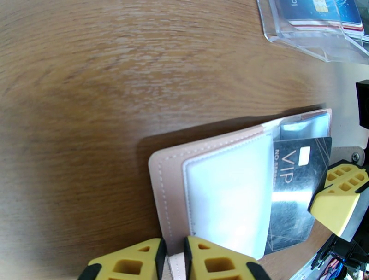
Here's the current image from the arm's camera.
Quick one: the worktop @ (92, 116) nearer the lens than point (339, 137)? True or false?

true

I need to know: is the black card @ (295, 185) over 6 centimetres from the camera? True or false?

true

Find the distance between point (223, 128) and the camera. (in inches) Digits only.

3.4

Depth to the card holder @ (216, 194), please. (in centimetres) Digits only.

8.6

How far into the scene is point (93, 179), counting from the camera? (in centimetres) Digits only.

6.8

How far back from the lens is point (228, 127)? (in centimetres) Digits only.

8.6

